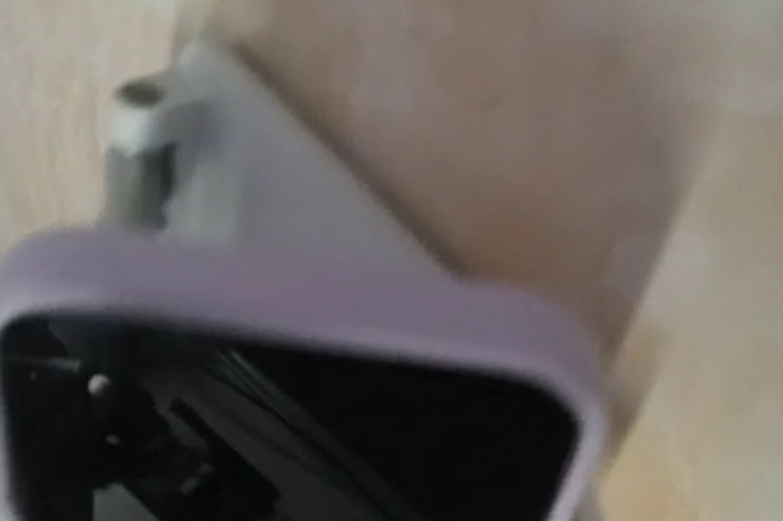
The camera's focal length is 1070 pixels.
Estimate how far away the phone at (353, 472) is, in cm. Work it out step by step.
Actual size ≈ 7.6 cm
Edges: (3, 472), (593, 472)
Size in the image = 593 − 3 = 590 px
Depth = focal length × actual size ÷ size in the image = 1070 × 7.6 ÷ 590 = 13.8 cm
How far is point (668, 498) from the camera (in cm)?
15.7
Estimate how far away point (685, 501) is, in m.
0.154
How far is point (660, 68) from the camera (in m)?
0.139
